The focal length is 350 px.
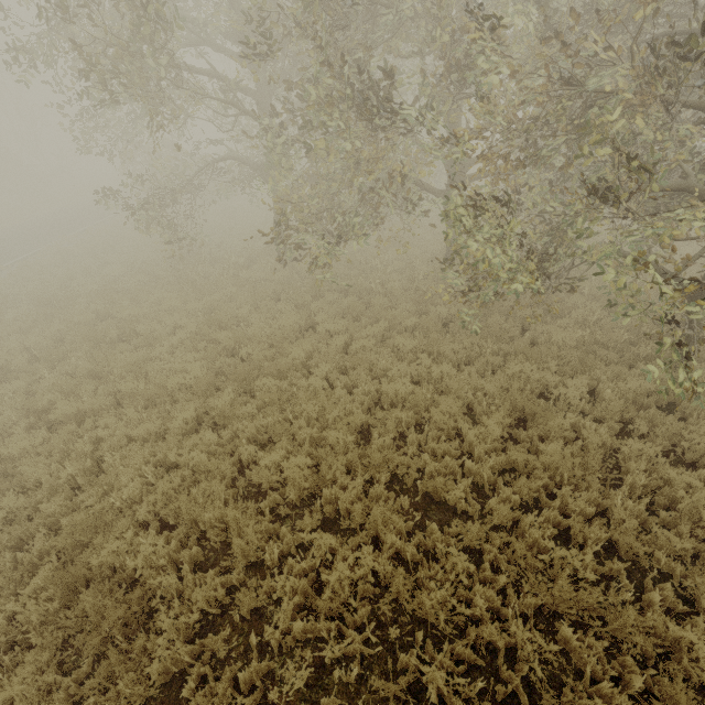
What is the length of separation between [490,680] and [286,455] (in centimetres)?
384

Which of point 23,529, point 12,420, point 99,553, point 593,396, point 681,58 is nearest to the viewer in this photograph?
point 681,58

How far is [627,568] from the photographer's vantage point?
4727 mm

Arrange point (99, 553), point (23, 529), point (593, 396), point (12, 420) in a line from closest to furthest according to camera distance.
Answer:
point (99, 553) < point (23, 529) < point (593, 396) < point (12, 420)

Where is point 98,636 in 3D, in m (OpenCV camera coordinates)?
(-3.01, 3.36, 4.18)

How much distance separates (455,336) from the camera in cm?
897

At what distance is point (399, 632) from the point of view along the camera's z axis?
14.3 ft

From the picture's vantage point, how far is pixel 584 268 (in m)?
11.6

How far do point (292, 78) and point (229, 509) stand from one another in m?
13.0

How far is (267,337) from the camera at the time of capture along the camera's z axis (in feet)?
32.8

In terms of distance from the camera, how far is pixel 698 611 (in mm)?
4277

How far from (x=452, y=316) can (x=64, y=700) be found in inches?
400

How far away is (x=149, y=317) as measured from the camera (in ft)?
37.4

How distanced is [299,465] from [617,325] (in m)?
8.67

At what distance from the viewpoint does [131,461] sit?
6.56 metres

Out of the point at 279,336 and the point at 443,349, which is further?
the point at 279,336

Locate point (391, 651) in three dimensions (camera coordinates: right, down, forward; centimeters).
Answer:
(47, 356, 420)

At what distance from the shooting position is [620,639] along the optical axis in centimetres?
402

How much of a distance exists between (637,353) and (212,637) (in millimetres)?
9426

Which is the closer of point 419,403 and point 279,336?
point 419,403

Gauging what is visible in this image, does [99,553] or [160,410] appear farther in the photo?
[160,410]

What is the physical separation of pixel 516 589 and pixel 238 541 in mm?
3784

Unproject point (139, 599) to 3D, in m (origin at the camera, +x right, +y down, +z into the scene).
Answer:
(-2.70, 3.13, 4.46)
